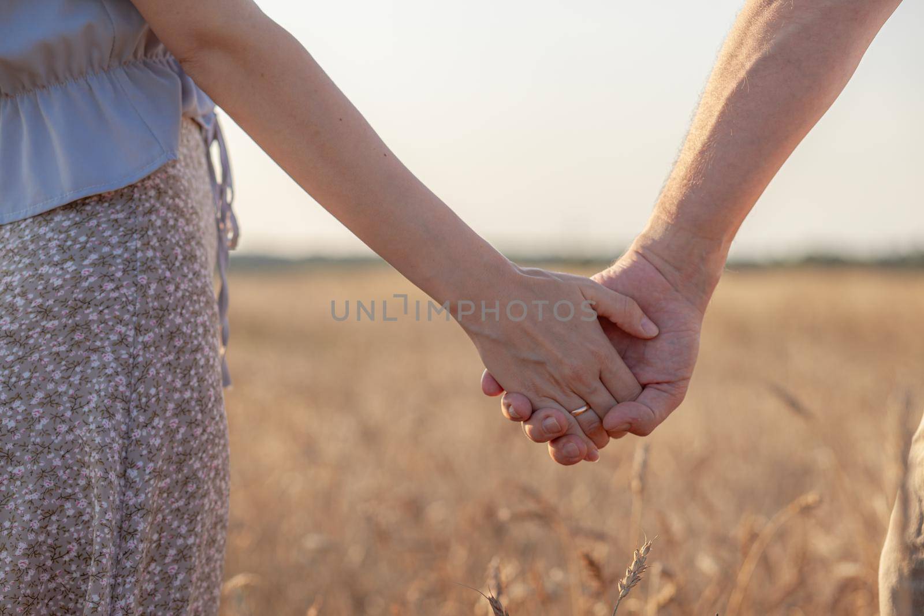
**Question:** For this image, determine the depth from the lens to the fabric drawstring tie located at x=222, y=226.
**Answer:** 0.812 m

